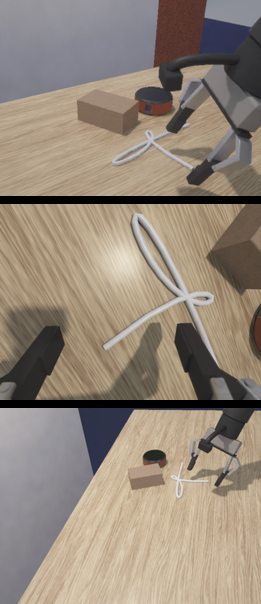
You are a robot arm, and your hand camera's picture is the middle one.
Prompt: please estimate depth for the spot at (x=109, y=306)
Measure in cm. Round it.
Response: The depth is 15 cm.

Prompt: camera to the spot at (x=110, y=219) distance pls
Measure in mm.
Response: Approximately 147 mm.

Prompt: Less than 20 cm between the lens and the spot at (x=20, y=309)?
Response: Yes

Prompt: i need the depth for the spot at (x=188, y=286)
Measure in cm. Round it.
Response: It's roughly 17 cm from the lens.

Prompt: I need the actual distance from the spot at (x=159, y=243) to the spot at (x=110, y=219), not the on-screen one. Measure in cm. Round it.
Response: About 5 cm.

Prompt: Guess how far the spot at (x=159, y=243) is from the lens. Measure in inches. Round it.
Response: Looks like 6 in.

